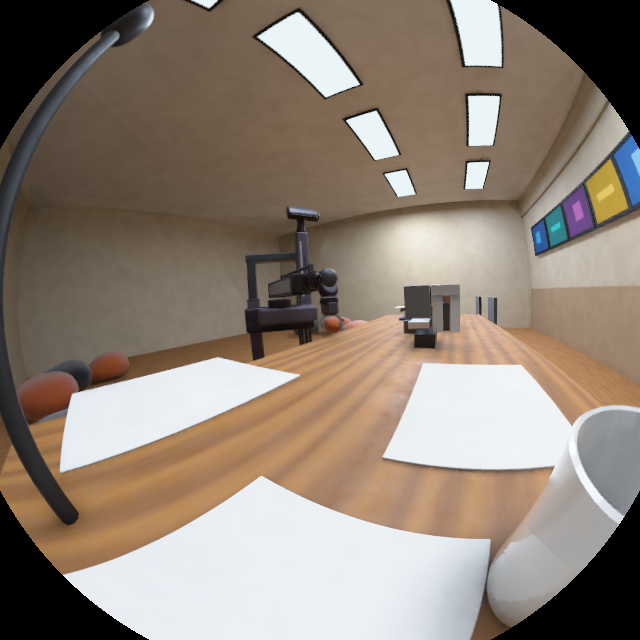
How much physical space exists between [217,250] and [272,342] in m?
3.211

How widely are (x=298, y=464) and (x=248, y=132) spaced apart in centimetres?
359.9

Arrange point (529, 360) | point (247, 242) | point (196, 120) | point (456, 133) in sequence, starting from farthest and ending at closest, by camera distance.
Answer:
point (247, 242), point (456, 133), point (196, 120), point (529, 360)

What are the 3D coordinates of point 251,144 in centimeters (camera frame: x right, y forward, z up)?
(-105.4, 248.6, 270.0)

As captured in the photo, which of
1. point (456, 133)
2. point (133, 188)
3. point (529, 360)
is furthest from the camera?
point (133, 188)

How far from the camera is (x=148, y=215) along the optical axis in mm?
3693

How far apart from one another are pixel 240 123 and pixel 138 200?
9.982 ft

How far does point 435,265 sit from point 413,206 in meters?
1.775

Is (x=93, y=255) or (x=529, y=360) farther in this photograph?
(x=93, y=255)

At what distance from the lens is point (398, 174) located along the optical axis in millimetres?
3471

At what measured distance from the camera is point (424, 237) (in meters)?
5.118

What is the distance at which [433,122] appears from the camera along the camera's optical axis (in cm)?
189.2

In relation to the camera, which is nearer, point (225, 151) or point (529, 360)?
point (529, 360)

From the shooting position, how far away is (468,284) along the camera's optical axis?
15.278ft

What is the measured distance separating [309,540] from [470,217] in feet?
21.157

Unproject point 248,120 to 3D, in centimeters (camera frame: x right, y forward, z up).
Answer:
(-95.1, 193.4, 265.4)

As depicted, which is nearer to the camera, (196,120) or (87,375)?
(87,375)

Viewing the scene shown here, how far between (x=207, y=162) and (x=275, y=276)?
5124 mm

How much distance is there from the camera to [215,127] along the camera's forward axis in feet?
6.259

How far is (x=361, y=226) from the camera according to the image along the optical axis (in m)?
6.033

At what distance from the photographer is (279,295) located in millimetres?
1139

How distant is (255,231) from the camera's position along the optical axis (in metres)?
6.769

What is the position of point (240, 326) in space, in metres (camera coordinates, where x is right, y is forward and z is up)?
(-2.427, 6.373, -0.198)
